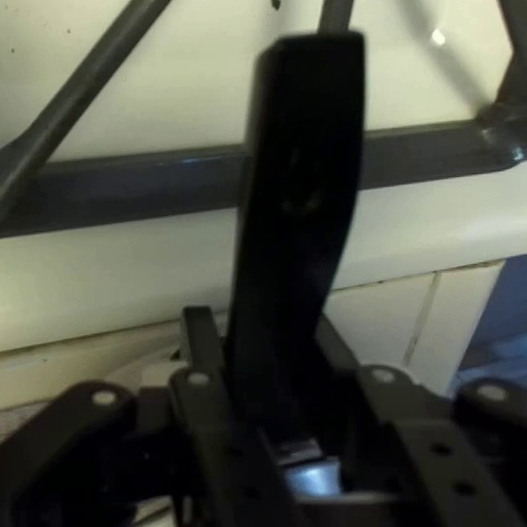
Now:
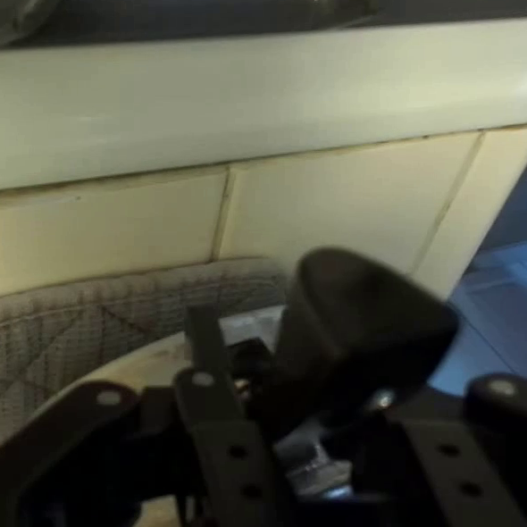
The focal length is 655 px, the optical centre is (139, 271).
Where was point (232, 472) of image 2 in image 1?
on the gripper
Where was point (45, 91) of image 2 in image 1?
[8, 271]
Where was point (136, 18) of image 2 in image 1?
[86, 208]
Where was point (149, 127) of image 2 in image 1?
[109, 294]
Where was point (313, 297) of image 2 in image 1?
moved
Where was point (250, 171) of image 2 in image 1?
hidden
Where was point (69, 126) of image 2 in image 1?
[32, 299]
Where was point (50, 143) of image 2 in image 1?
[16, 314]
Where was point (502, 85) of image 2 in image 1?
[448, 232]
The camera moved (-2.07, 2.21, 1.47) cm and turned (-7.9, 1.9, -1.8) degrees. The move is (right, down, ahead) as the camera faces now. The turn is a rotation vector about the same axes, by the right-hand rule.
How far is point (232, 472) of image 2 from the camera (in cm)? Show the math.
Match in image 1: it moves with the camera, so can't triangulate
Depth by eye ≈ 9.3 cm
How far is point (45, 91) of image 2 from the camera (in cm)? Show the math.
Match in image 1: (8, 271)
Lens distortion: small
Corrected for the turn = (8, 271) rotated by (7.9, -1.9, 1.8) degrees = (-15, 175)
Shift in y = 175 − 91 = 84 px
Pixels from centre = 175 − 271 = -96 px
Depth = (focal length × move down − pixels from centre × move ahead) / shift = (655 × 2.21 − (-96) × 1.47) / 84 = (1447.55 − (-141.12)) / 84 = 1588.67 / 84 = 18.9 cm
